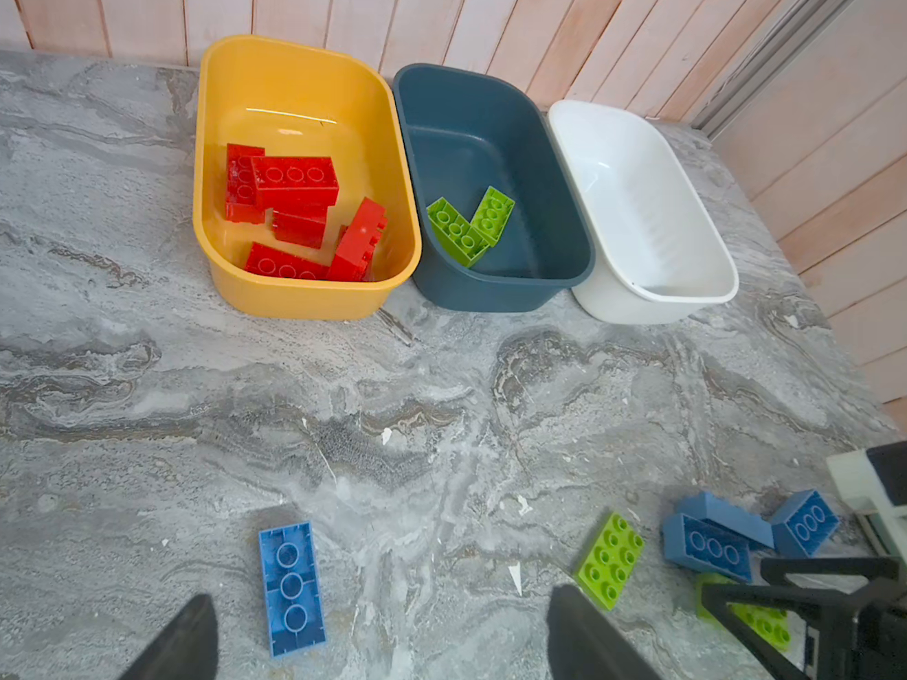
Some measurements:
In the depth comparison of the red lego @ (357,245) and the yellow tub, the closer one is the red lego.
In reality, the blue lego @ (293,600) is 3.1cm wide.
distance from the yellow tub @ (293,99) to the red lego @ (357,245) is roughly 19.4cm
